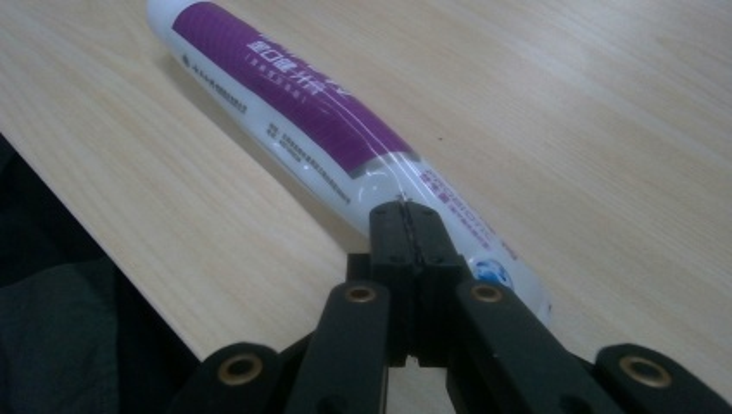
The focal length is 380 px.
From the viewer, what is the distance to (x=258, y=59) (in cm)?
13.5

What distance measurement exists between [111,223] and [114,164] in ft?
0.086

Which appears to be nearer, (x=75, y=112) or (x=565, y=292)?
(x=565, y=292)

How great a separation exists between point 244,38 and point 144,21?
0.086 m

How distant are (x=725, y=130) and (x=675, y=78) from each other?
0.110 ft

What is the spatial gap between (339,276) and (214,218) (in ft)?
0.171

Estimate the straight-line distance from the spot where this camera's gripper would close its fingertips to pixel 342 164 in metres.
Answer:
0.027

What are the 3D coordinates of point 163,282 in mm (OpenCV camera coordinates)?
(-70, 26, 130)

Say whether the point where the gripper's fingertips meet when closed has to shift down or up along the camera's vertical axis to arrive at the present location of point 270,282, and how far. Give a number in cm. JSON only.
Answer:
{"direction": "down", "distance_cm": 2.0}

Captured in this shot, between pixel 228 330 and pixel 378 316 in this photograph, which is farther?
pixel 228 330

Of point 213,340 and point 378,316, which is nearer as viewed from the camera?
point 378,316

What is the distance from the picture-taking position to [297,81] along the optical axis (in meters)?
0.130

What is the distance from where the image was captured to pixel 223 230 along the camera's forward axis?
139mm

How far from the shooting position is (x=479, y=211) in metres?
0.147

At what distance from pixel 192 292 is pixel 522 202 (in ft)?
0.419

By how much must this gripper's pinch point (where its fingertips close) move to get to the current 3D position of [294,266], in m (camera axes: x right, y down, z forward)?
(-0.034, 0.015, 0.022)

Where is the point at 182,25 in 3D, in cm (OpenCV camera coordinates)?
(-7.3, -7.2, 14.8)

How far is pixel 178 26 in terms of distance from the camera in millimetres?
149

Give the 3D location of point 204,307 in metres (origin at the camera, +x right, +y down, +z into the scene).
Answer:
(-0.054, 0.034, 0.126)

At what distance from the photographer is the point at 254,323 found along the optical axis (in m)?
0.125

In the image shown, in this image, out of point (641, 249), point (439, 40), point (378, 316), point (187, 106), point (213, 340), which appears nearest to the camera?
point (378, 316)

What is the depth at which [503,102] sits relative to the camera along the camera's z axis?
173mm

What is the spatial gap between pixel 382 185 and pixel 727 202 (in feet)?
0.513

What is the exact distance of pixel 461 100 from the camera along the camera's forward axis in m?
0.172

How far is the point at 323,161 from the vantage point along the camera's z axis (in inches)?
4.94

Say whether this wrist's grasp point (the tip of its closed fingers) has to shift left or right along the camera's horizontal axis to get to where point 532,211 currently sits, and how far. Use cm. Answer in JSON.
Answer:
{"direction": "right", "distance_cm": 5.7}

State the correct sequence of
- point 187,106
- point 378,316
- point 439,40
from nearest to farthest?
1. point 378,316
2. point 187,106
3. point 439,40
